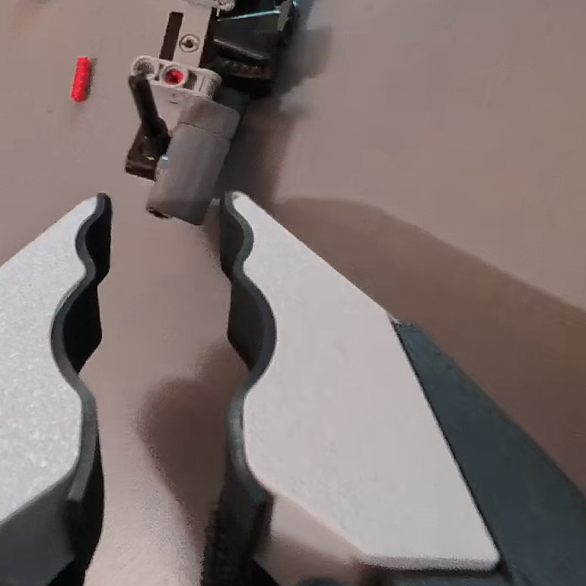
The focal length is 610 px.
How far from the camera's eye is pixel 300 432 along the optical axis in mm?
79

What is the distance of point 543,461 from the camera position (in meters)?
0.08

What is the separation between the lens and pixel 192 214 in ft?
0.50

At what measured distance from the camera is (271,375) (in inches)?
3.38

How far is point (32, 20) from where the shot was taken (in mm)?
210

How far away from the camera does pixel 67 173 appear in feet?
0.62

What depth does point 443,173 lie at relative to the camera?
16.1 cm

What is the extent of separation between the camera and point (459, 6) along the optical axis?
0.17 meters

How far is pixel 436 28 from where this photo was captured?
0.17 metres
